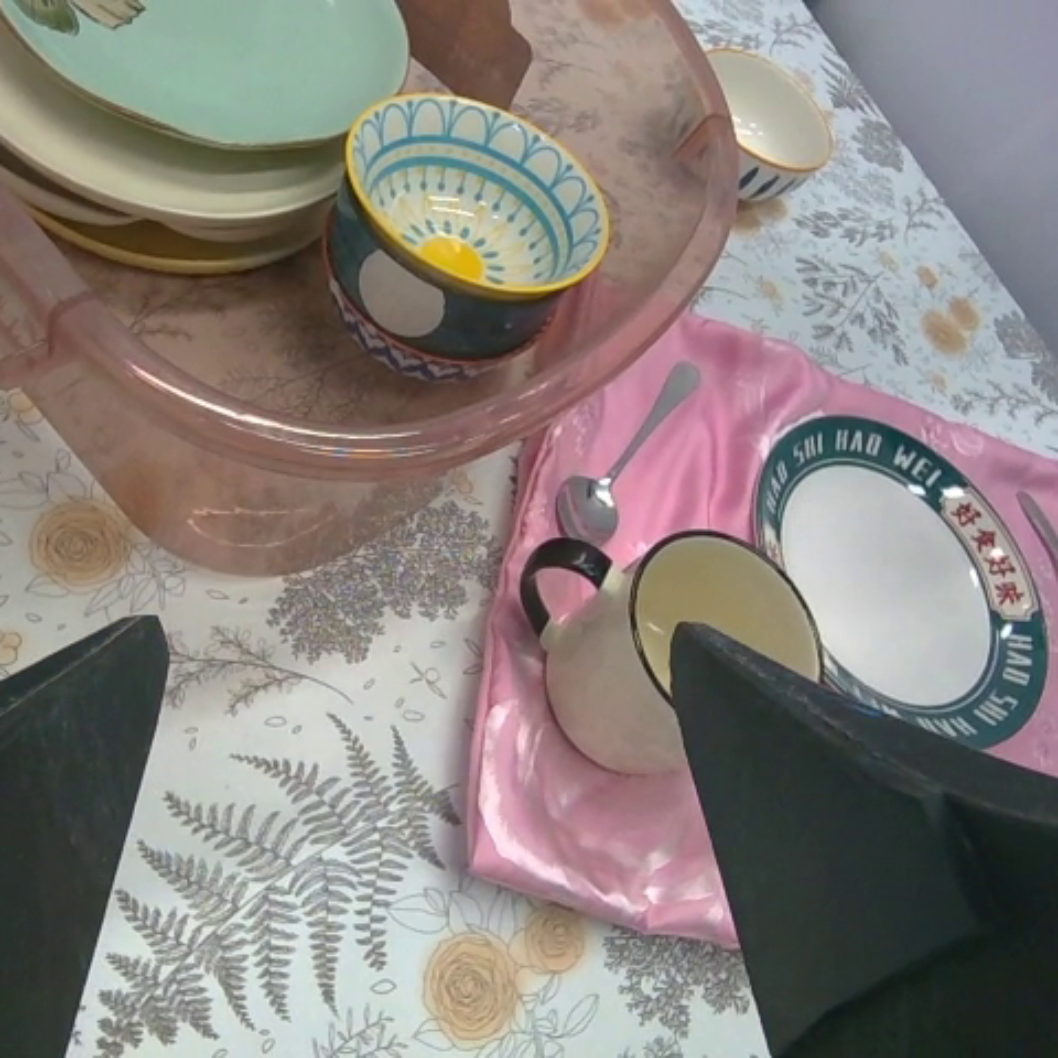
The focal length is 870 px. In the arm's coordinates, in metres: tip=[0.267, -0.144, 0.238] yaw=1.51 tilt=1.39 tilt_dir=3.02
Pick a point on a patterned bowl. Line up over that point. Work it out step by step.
Patterned bowl: pixel (472, 192)
Going straight down, the gripper lands at: (225, 841)
Error right in the image ≈ 0.072 m
Error up in the image ≈ 0.296 m
Image right, in the arm's axes = (cos(yaw), sin(yaw)) = (cos(1.51), sin(1.51)) = (0.061, 0.998)
Image up, in the arm's axes = (-sin(yaw), cos(yaw)) = (-0.998, 0.061)
Move = error right × image right + error up × image up = 0.072 × (0.061, 0.998) + 0.296 × (-0.998, 0.061) = (-0.291, 0.090) m
Target = tip + move = (0.267, -0.144) + (-0.291, 0.090) = (-0.024, -0.054) m
Distance to move = √((-0.291)² + 0.090²) = 0.305 m
Already lined up (within 0.02 m)? 0.305 ≥ 0.02, so no
